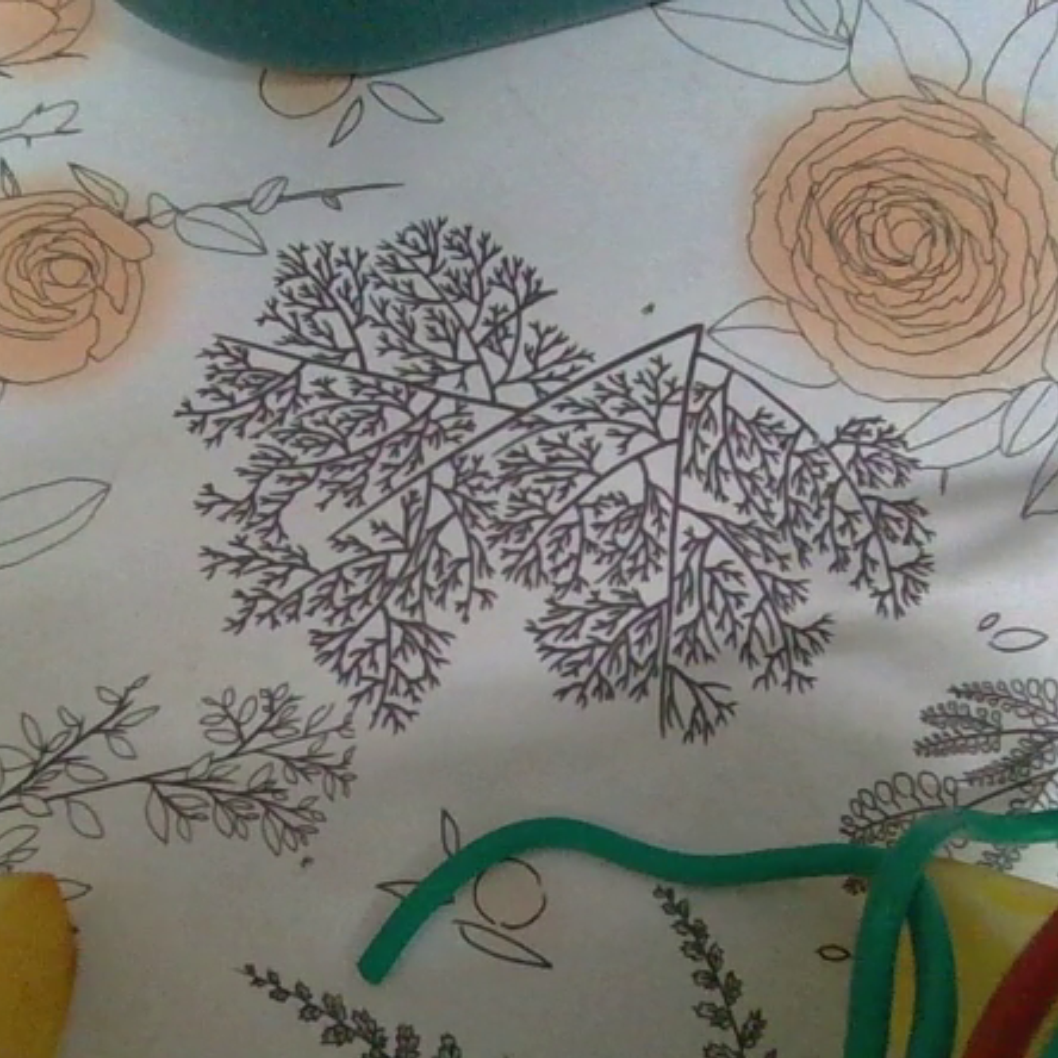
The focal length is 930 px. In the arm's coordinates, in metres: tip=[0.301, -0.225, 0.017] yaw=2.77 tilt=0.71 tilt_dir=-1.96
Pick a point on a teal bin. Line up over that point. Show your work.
Teal bin: pixel (368, 36)
Going straight down, the gripper lands at: (464, 911)
Gap right in the image: about -0.009 m
Gap up in the image: about 0.095 m
Image right, in the arm's axes = (cos(yaw), sin(yaw)) = (cos(2.77), sin(2.77)) = (-0.932, 0.363)
Image up, in the arm's axes = (-sin(yaw), cos(yaw)) = (-0.363, -0.932)
Move = gap right * image right + gap up * image up = -0.009 * (-0.932, 0.363) + 0.095 * (-0.363, -0.932) = (-0.026, -0.092) m
Goal = tip + move = (0.301, -0.225) + (-0.026, -0.092) = (0.275, -0.317) m
Length of the move = sqrt((-0.026)^2 + (-0.092)^2) = 0.096 m
Lined up before moving (within 0.02 m)? 0.096 >= 0.02, so no
